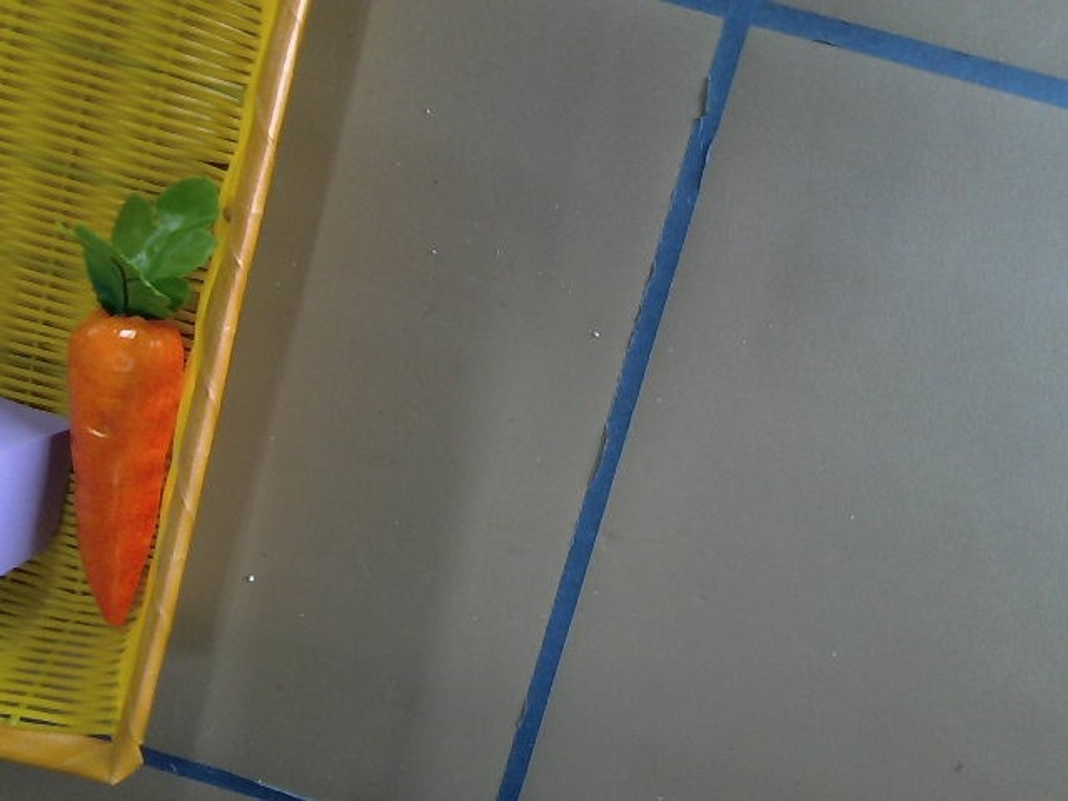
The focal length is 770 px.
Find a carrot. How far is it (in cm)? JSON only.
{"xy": [124, 351], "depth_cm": 29.9}
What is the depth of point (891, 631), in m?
0.34
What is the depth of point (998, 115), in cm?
30.7
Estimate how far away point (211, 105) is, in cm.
31.9
